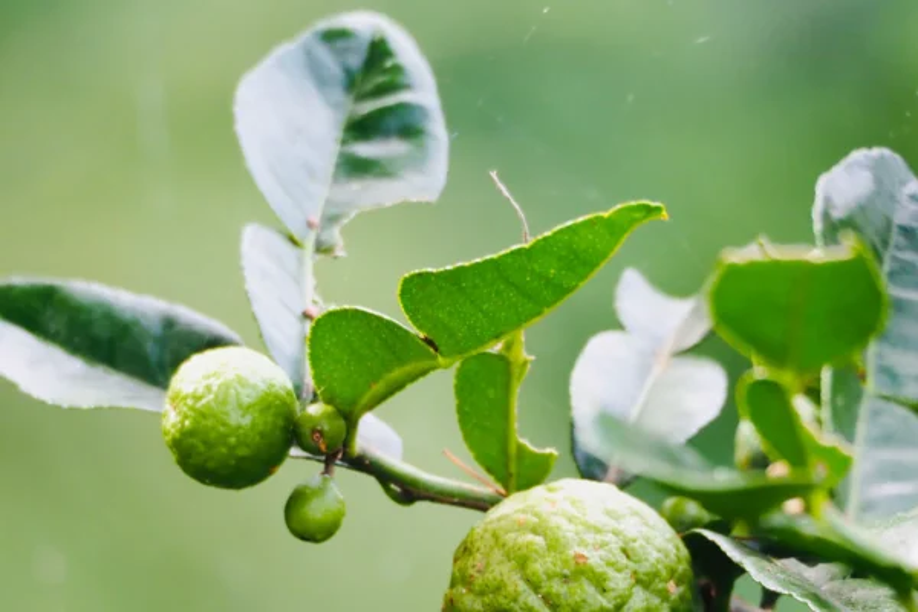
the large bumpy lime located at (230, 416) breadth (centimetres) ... 2.9
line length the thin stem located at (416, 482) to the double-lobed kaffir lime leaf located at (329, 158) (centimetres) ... 9.7
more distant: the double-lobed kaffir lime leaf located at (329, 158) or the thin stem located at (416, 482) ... double-lobed kaffir lime leaf
